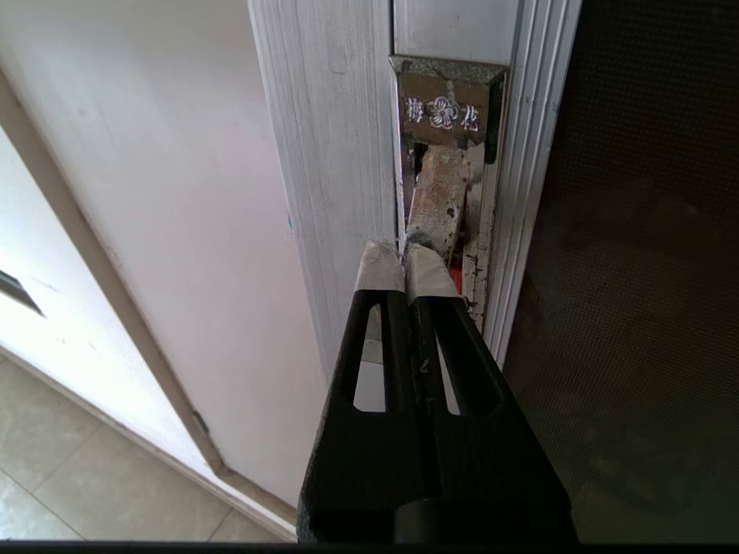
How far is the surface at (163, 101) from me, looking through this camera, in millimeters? Approximately 487 mm
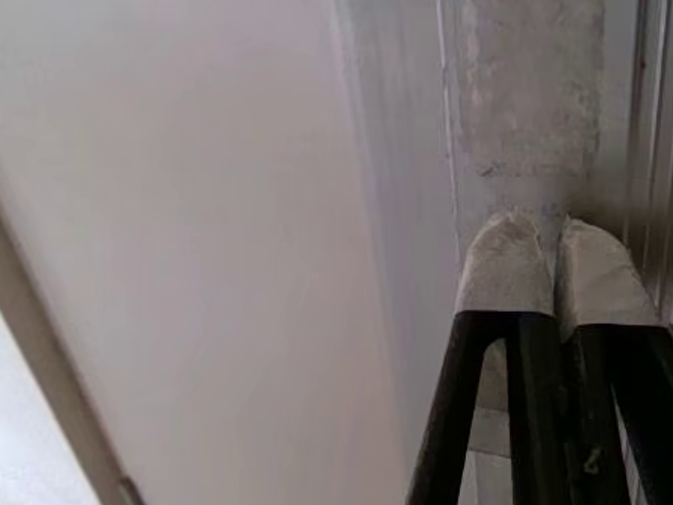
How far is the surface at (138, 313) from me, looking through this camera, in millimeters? Approximately 852 mm
